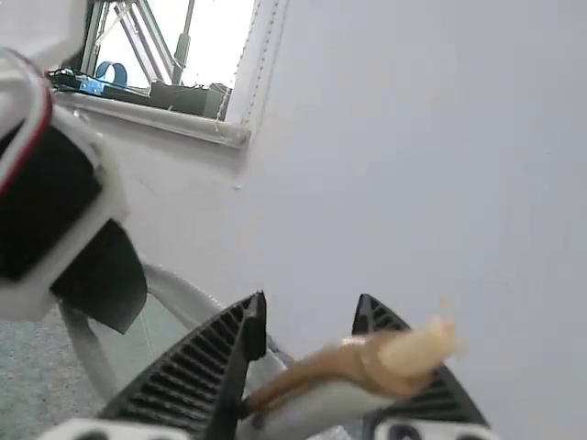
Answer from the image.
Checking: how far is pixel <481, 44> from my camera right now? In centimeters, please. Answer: About 42.7 centimeters.
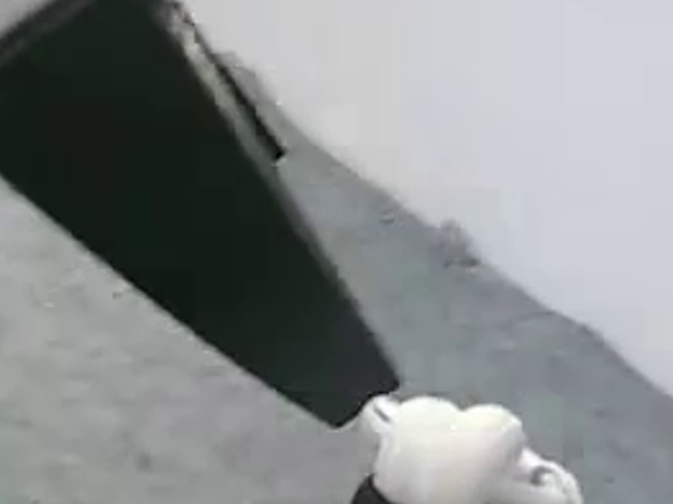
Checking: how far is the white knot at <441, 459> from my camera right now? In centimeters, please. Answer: About 11.7 centimeters.
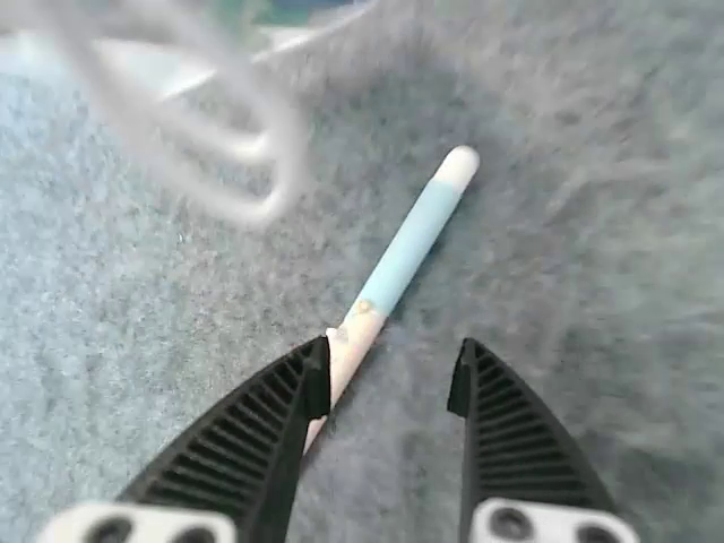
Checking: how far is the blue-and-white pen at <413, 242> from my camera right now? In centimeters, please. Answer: About 17.0 centimeters.
